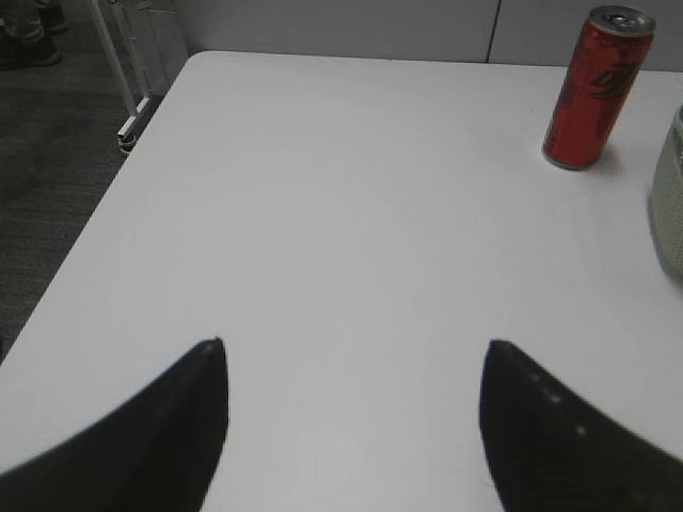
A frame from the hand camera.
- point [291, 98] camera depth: 0.62 metres
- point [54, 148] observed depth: 1.69 metres
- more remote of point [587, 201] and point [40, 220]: Point [40, 220]
